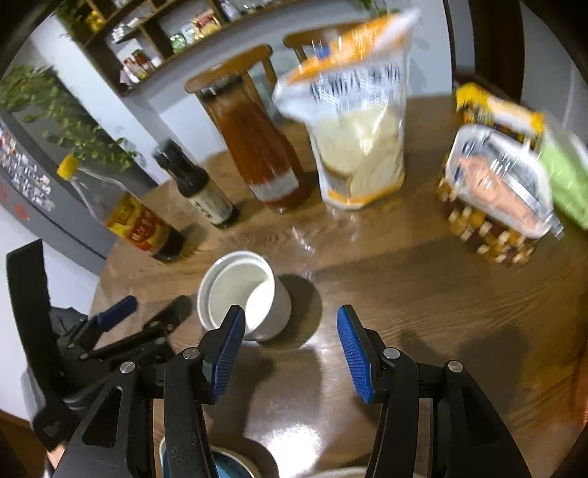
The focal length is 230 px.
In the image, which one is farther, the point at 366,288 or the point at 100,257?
the point at 100,257

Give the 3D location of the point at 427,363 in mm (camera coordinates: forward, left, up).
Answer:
(164, -125, -103)

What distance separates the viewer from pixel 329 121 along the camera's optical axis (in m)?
0.180

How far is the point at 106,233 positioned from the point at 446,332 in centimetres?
145.2

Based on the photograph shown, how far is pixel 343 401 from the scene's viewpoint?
17.5 centimetres

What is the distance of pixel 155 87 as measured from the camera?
83.3 centimetres

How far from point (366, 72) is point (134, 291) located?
486mm

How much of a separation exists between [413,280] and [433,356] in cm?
8.0

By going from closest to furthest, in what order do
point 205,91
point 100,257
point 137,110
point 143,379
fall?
1. point 143,379
2. point 205,91
3. point 137,110
4. point 100,257

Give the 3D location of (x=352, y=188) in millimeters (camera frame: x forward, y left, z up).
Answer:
(236, -67, 69)

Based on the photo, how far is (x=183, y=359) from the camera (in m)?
0.072

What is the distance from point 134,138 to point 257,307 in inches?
51.14

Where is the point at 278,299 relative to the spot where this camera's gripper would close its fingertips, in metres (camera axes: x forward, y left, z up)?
(0.066, 0.013, -0.006)

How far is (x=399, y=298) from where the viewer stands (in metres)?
0.203

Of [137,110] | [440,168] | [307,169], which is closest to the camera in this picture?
[440,168]

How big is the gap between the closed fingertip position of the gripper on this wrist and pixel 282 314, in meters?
0.082

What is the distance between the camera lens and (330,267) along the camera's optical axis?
0.807 feet

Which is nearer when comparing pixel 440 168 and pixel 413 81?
pixel 440 168

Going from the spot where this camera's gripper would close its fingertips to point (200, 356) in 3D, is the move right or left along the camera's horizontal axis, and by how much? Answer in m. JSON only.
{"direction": "left", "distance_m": 0.037}

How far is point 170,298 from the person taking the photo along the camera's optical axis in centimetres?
30.9

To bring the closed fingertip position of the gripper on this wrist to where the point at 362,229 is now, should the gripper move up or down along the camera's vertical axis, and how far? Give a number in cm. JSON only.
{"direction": "up", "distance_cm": 6.3}

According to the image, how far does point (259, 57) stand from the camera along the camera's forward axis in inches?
27.20

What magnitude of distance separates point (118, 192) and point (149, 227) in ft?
0.243

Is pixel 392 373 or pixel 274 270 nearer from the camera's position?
pixel 392 373

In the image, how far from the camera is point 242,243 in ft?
1.007

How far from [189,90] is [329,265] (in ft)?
3.475

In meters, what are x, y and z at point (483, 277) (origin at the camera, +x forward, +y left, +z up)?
(0.175, -0.202, -0.027)
